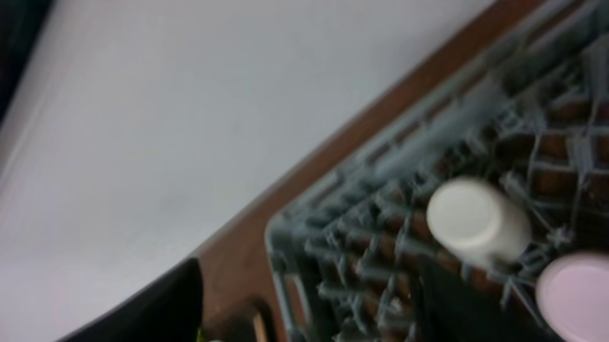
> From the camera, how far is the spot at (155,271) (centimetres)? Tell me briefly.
Roughly 72.5 centimetres from the viewpoint.
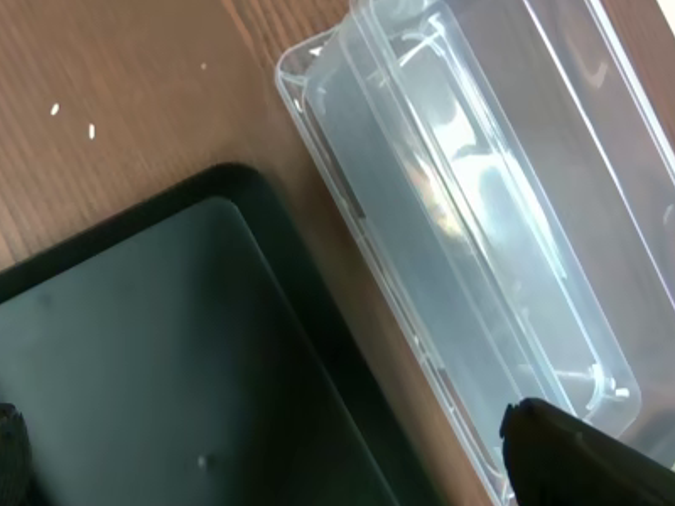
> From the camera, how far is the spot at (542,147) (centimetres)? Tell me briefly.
Roughly 36.3 centimetres from the viewpoint.
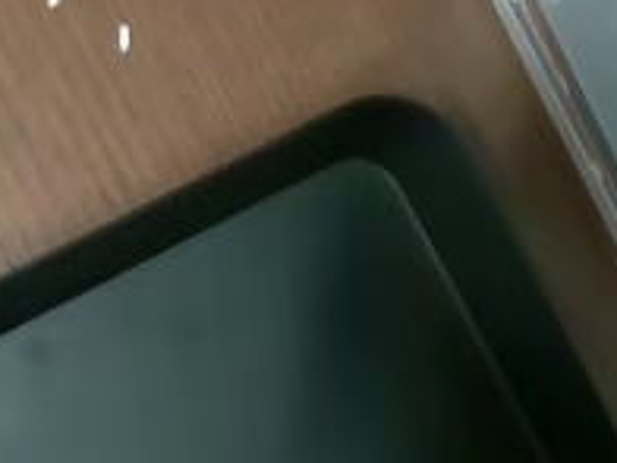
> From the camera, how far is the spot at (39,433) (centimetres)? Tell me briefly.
Roughly 28.7 centimetres from the viewpoint.
